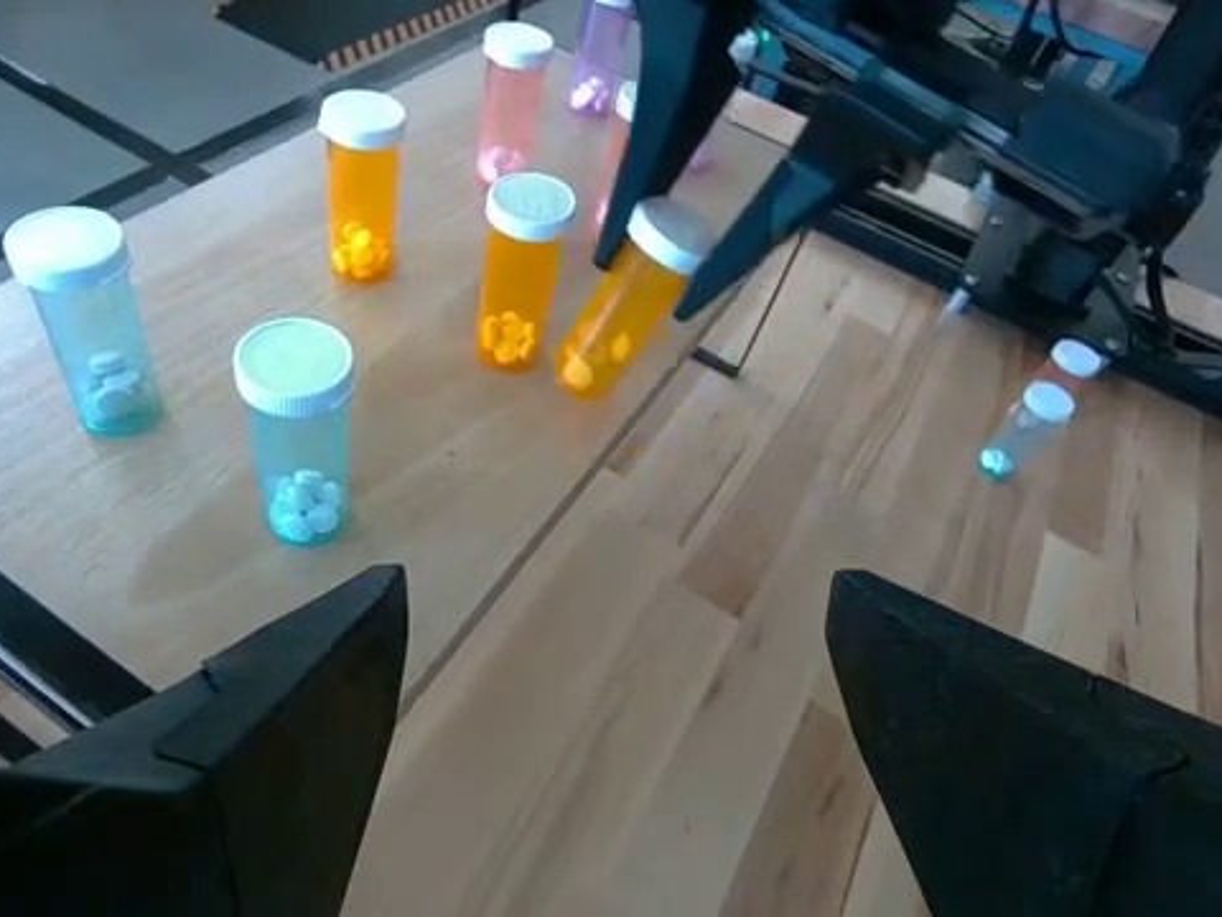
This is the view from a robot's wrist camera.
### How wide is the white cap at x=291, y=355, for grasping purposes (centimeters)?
2.6 cm.

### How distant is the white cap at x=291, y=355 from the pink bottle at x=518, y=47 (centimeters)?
19.4 cm.

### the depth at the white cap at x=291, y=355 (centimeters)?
18.9 cm.

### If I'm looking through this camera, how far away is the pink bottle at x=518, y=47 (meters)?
0.319 m.

